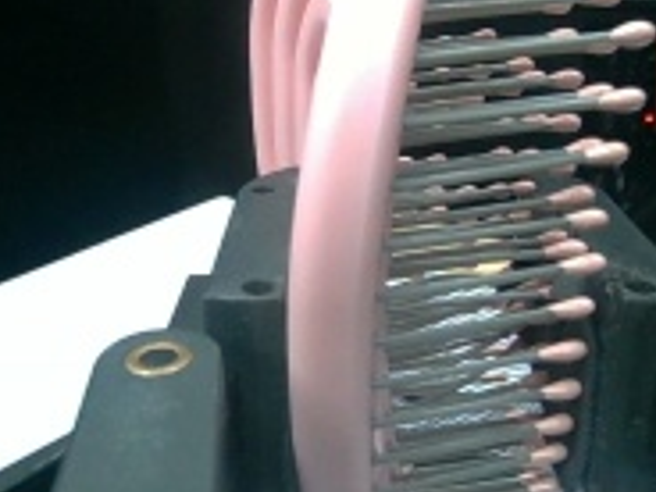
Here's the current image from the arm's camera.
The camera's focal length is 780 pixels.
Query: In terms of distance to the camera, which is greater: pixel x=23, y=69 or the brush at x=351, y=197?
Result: I'd go with pixel x=23, y=69.
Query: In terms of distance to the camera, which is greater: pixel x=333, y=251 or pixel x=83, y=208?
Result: I'd go with pixel x=83, y=208.
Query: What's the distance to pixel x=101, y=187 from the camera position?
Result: Maybe 1.33 m.
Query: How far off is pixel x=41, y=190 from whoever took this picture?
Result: It's roughly 1.26 m from the lens.
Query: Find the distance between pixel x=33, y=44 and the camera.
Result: About 1.18 m from the camera.
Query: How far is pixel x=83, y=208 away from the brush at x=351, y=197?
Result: ~1.32 m
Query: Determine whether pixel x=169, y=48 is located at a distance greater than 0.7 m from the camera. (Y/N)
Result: Y
